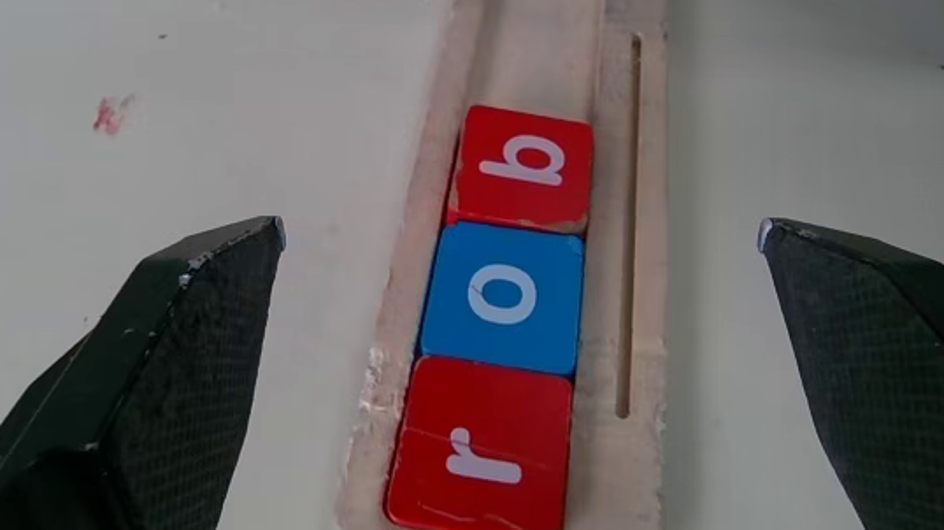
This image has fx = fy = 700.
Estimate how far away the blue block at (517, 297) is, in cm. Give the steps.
True size ≈ 3.0 cm
Edges: (430, 285), (579, 307)
Size in pixels = √((579 - 430)² + (307 - 285)²) = 151 px
Distance from the camera = focal length × true size / size in pixels = 700 × 3.0 / 151 = 13.9 cm
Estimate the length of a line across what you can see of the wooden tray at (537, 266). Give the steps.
True size ≈ 5.9 cm
Edges: (396, 242), (666, 288)
Size in pixels = √((666 - 396)² + (288 - 242)²) = 274 px
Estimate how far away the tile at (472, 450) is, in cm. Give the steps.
True size ≈ 3.0 cm
Edges: (399, 437), (566, 467)
Size in pixels = √((566 - 399)² + (467 - 437)²) = 170 px
Distance from the camera = focal length × true size / size in pixels = 700 × 3.0 / 170 = 12.4 cm
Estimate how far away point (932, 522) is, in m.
0.066
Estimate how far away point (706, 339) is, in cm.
15.1
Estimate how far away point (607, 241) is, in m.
0.154
